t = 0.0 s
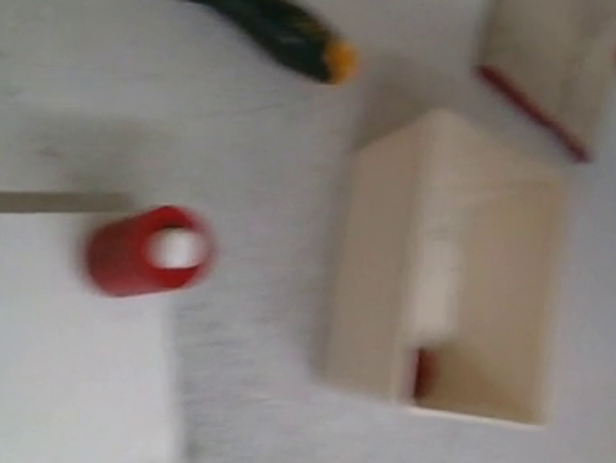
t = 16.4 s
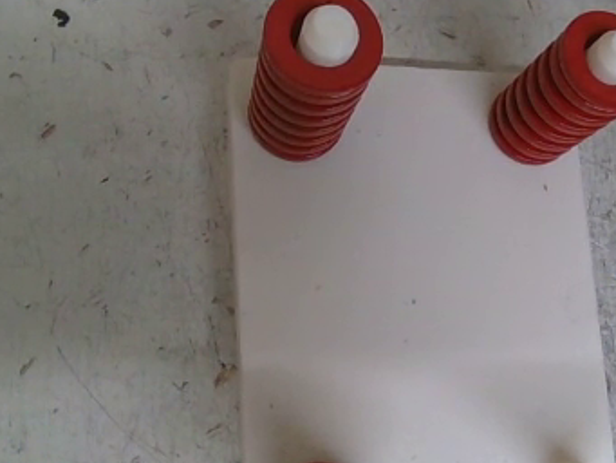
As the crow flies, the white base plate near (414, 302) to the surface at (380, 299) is 1 centimetre.
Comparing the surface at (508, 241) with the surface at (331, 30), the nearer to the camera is the surface at (331, 30).
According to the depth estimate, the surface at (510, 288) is 23 centimetres from the camera.
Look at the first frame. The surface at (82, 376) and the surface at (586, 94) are 41 centimetres apart.
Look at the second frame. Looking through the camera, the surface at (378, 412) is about 21 centimetres away.
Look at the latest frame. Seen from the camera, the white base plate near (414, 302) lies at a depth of 22 centimetres.
